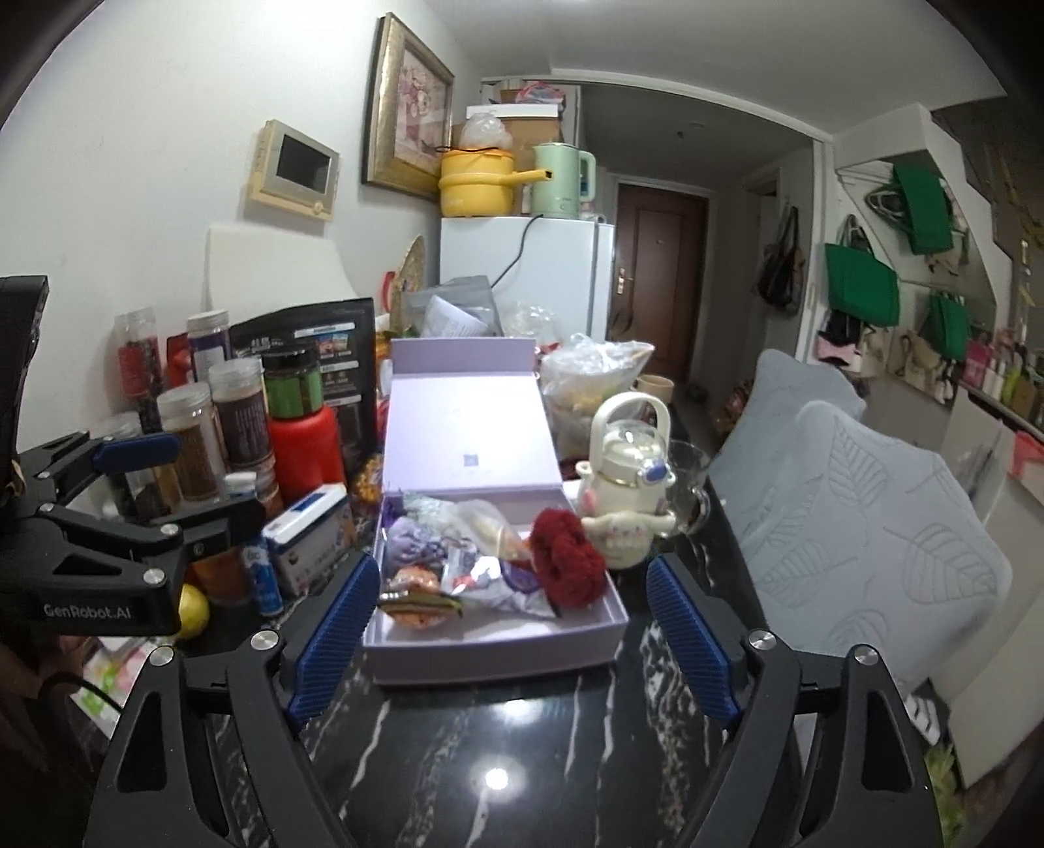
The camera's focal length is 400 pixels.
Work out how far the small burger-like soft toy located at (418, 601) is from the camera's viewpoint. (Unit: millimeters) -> ~334 mm.
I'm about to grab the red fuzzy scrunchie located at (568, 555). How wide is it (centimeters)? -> ~6.4 cm.
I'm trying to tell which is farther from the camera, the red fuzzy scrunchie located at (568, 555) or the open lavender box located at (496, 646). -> The red fuzzy scrunchie.
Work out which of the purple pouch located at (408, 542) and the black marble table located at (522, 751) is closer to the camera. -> The black marble table.
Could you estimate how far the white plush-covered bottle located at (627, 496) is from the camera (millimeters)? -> ~393 mm.
